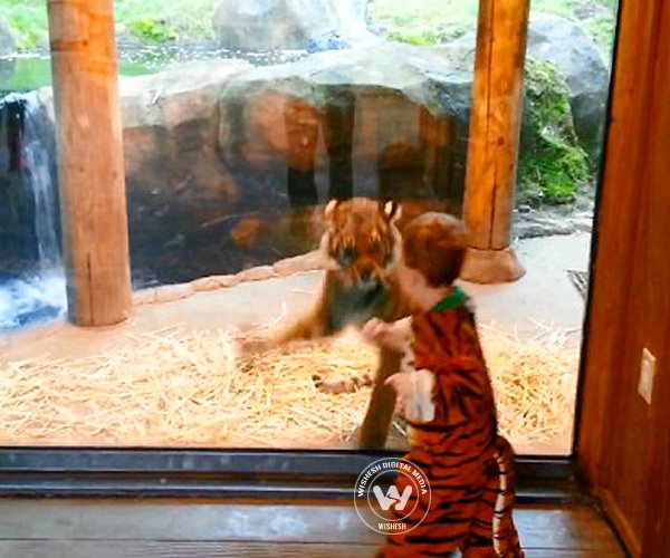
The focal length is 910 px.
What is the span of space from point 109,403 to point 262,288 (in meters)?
0.61

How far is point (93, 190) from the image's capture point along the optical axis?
9.66 feet

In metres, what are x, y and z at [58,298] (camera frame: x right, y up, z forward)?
(-0.92, -0.07, 3.03)

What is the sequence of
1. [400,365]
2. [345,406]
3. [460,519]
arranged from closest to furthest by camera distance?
[460,519]
[400,365]
[345,406]

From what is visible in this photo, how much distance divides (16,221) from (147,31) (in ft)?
2.71

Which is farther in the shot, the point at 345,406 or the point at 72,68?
the point at 72,68

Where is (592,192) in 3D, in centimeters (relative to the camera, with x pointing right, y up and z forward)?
(57, 19, 202)

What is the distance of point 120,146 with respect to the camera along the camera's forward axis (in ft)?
9.50

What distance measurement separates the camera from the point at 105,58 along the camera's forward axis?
2.76 metres

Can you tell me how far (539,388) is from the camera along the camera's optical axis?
243cm

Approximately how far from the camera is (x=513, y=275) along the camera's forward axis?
109 inches

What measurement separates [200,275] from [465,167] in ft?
3.02

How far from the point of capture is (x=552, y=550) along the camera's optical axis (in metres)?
1.81

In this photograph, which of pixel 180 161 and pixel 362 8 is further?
pixel 180 161

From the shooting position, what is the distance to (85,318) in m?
2.98

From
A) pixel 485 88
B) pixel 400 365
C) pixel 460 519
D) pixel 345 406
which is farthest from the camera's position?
pixel 485 88

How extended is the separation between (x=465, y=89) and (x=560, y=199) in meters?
0.57

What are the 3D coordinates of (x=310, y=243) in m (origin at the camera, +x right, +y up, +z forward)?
(-0.07, 0.10, 2.62)

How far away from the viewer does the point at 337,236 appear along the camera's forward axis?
233cm

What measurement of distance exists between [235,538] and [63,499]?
0.42 metres

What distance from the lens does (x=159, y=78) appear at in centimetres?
275

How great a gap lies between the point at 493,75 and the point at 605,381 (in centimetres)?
118
